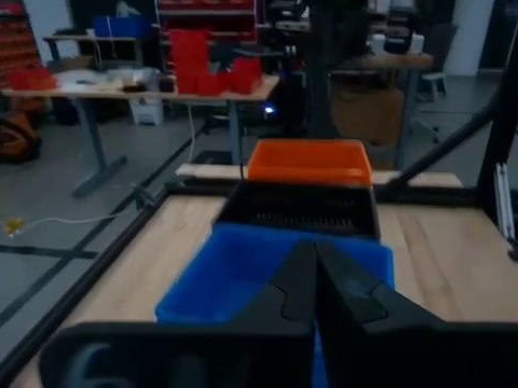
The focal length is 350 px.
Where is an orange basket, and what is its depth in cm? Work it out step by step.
Position in the image: (329, 162)
Opposite edges: (252, 157), (369, 164)
Apparent size = sqrt((369 - 252)**2 + (164 - 157)**2) = 117 px
True size ~ 16.7 cm
Distance from the camera = focal length * true size / apparent size = 350 * 16.7 / 117 = 50.0 cm
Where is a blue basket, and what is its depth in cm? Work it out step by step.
Position in the image: (133, 26)
Opposite edges: (94, 26), (149, 26)
Apparent size = 149 - 94 = 55 px
True size ~ 68.0 cm
Distance from the camera = focal length * true size / apparent size = 350 * 68.0 / 55 = 432.7 cm
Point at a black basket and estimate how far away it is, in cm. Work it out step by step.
Position in the image: (319, 209)
Opposite edges: (229, 197), (375, 214)
Apparent size = sqrt((375 - 229)**2 + (214 - 197)**2) = 147 px
True size ~ 16.3 cm
Distance from the camera = focal length * true size / apparent size = 350 * 16.3 / 147 = 38.8 cm
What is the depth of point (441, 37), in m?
3.321
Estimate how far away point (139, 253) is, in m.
0.637
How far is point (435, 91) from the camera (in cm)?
380.2
